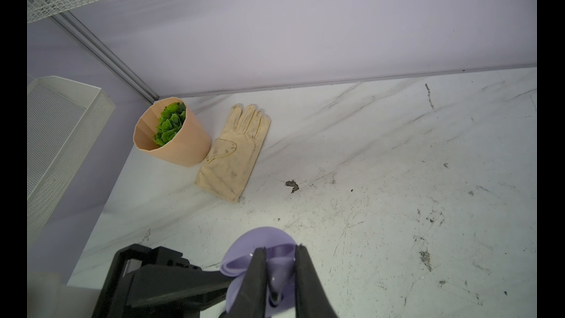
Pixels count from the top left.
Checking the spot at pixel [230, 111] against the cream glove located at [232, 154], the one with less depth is the cream glove located at [232, 154].
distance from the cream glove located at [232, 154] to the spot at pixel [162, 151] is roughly 153 mm
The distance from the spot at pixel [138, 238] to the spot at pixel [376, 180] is 558 mm.
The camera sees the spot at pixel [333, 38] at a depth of 417 mm.
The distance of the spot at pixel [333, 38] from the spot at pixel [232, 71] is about 295 mm.
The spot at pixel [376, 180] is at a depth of 364 mm.
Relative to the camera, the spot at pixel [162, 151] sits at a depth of 378 mm.
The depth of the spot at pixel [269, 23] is 405 mm.
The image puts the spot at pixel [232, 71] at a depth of 536 mm.
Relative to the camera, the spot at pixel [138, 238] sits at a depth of 430 mm.
